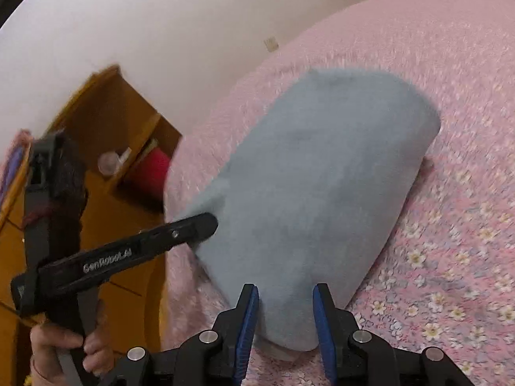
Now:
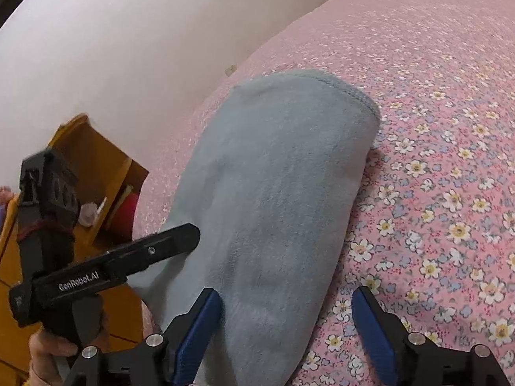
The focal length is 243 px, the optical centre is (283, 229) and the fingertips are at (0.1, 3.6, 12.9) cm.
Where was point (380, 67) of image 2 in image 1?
[439, 80]
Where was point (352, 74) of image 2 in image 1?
[414, 81]
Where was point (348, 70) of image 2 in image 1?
[409, 75]
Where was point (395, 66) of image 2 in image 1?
[452, 83]
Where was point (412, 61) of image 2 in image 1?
[467, 82]
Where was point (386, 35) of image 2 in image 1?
[444, 48]
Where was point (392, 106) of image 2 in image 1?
[448, 122]
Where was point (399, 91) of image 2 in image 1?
[454, 109]
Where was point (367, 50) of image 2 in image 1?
[426, 60]
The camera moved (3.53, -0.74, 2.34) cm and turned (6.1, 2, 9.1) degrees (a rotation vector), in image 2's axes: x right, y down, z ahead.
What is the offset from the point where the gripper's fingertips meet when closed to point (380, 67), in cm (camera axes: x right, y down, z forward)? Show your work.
Same point in image 1: (439, 80)
Lens distortion: too large to triangulate
Estimated depth ≈ 14.8 cm
Right of the camera ≈ 7.6 cm
Down from the camera ≈ -12.7 cm
Offset = (right, down, depth) - fingertips = (7.6, -12.7, 14.8) - (0.1, 3.6, 12.9) = (7.5, -16.3, 1.9) cm
Would the fingertips close on that exact spot? no
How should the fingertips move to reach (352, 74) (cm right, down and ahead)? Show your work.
Same point in image 1: (414, 81)
Lens distortion: too large to triangulate
Estimated depth ≈ 16.3 cm
Right of the camera ≈ 5.6 cm
Down from the camera ≈ -12.7 cm
Offset = (right, down, depth) - fingertips = (5.6, -12.7, 16.3) - (0.1, 3.6, 12.9) = (5.5, -16.3, 3.4) cm
Would the fingertips close on that exact spot? no
